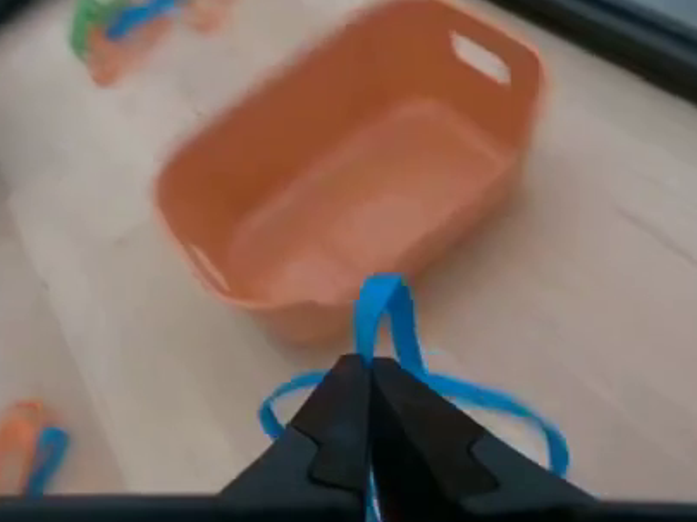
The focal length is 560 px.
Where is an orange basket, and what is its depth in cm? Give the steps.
Position in the image: (327, 186)
Edges: (293, 66), (436, 258)
Size in the image = sqrt((436 - 293)**2 + (258 - 66)**2) = 239 px
True size ~ 10.8 cm
Distance from the camera = focal length * true size / size in the image = 560 * 10.8 / 239 = 25.3 cm
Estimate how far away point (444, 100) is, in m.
0.273
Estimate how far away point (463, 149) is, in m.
0.263
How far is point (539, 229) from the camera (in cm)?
23.7
